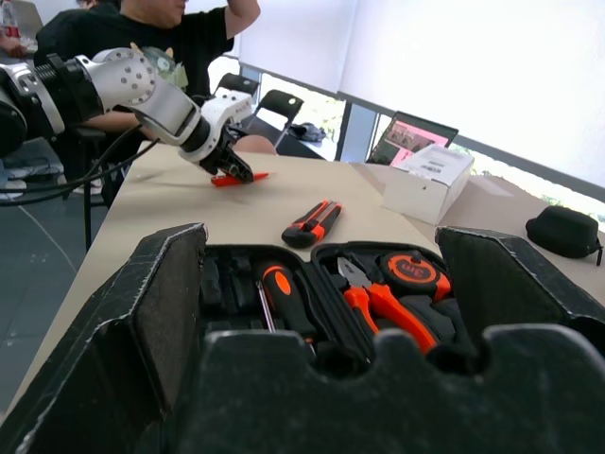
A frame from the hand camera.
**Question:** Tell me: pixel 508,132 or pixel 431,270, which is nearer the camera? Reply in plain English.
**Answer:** I'd say pixel 431,270.

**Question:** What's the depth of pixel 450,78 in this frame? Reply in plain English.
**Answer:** Roughly 1079 mm.

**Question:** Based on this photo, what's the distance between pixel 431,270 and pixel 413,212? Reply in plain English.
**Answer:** I get 212 mm.

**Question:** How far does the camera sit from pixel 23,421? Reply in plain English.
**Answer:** About 48 mm from the camera.

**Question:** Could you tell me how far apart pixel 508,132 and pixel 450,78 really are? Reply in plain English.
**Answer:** The distance is about 261 mm.

